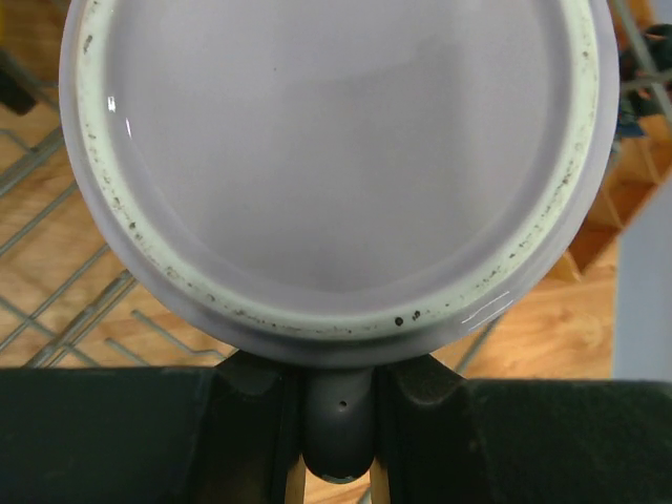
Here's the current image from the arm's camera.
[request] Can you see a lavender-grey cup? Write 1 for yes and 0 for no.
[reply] 1
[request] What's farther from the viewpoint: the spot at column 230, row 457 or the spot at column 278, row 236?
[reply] spot at column 278, row 236
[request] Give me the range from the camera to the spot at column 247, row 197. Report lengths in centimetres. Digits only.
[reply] 7.4
